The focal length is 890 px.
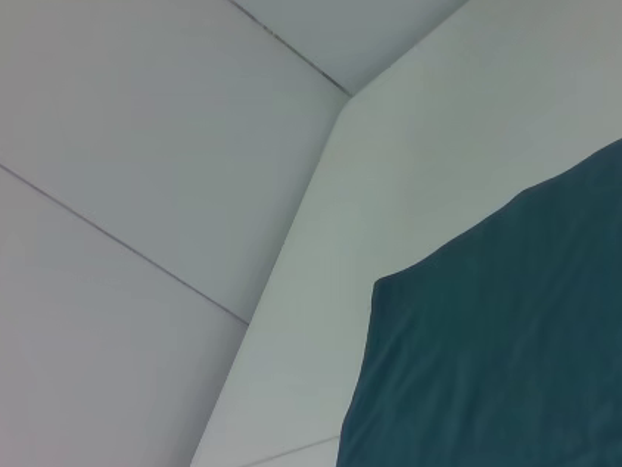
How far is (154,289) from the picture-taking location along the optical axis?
1.032m

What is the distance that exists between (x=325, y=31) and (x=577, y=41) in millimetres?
481

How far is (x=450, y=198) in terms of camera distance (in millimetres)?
804

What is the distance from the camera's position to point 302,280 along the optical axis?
101.0cm

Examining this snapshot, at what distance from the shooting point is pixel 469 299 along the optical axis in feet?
2.153

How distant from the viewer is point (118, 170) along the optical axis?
1042 millimetres

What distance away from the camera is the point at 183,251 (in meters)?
1.064

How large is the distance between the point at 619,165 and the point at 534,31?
30.9 cm

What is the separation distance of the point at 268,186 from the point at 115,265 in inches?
9.49

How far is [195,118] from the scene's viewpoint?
1115 mm

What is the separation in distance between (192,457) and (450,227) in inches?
16.91

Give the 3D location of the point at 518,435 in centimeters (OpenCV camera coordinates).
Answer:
(12.1, 11.8, 51.9)

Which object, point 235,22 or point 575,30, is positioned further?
point 235,22

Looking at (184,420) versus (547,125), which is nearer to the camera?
(547,125)

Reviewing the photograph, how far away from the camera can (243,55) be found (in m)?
1.180

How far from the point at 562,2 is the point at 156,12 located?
50.8 cm

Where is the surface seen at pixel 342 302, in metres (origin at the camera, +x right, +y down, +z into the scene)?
(0.031, 0.068, 0.872)

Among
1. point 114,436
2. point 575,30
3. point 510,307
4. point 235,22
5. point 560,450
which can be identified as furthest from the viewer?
point 235,22

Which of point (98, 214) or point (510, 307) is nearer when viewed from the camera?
point (510, 307)

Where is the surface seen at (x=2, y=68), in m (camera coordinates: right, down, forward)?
(-0.339, -0.182, 0.997)

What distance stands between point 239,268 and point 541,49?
0.460 meters

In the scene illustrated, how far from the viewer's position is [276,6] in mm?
1177

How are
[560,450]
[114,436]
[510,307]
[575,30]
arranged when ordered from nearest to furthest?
[560,450] < [510,307] < [575,30] < [114,436]
